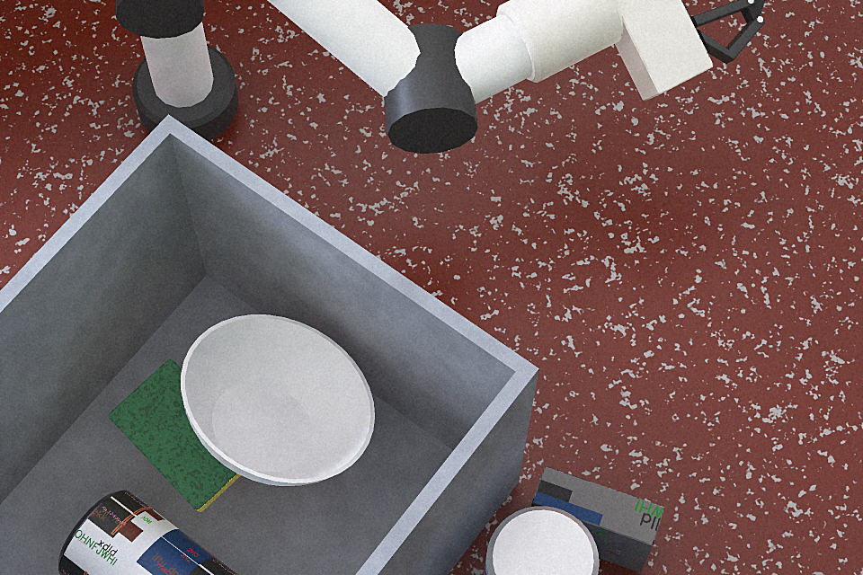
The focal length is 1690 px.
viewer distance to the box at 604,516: 45.7 inches
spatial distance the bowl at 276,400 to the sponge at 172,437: 3.0 inches
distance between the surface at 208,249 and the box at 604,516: 13.8 inches
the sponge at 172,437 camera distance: 45.4 inches
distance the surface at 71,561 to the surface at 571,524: 13.3 inches
